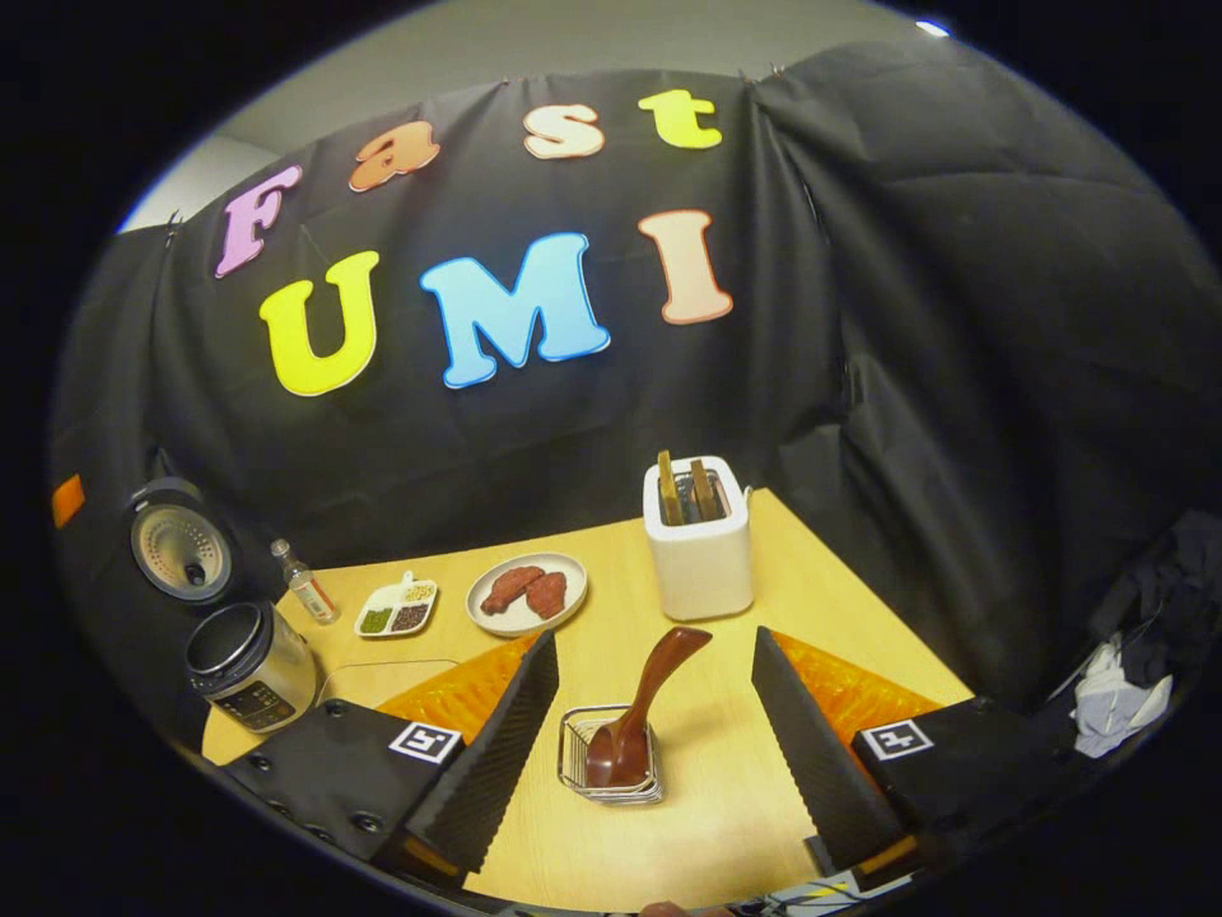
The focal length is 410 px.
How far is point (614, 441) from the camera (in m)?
0.94
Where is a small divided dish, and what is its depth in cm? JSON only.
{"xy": [397, 608], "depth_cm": 59.1}
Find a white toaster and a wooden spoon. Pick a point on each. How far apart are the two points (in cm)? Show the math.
White toaster: at (700, 535), depth ≈ 45.7 cm
Wooden spoon: at (639, 713), depth ≈ 26.6 cm
Offset across the image ≈ 14.7 cm
Depth offset = 45.7 − 26.6 = 19.1 cm
Straight-line distance = √(offset across the image² + depth offset²) = √(14.7² + 19.1²) = 24.1 cm
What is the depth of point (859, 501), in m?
0.98
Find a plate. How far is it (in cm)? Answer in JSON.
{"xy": [489, 622], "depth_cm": 55.2}
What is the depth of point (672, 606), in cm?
50.7
